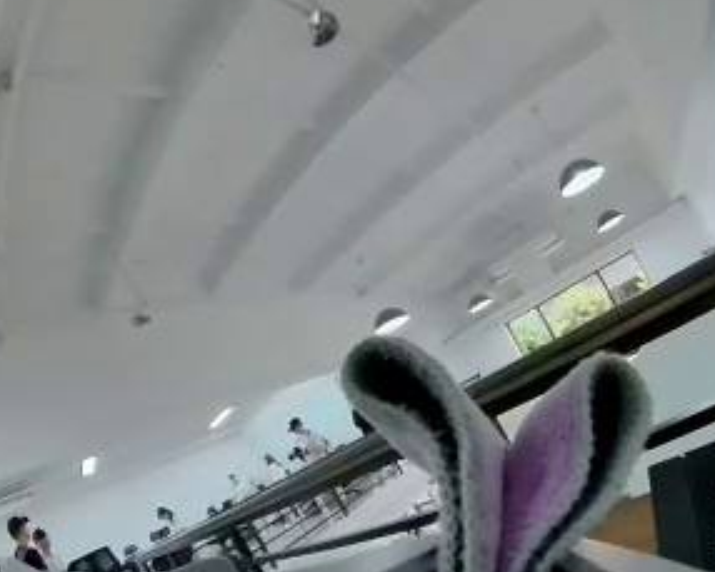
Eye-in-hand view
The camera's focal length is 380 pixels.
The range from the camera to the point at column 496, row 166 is 533.2 cm.
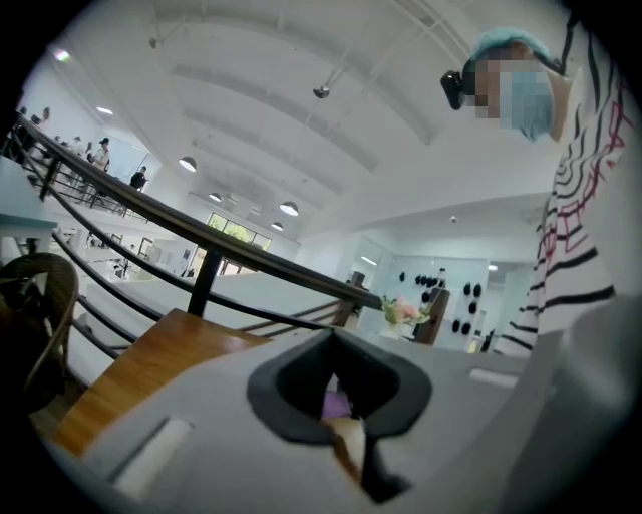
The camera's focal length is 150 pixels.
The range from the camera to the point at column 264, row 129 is 331.0 cm.
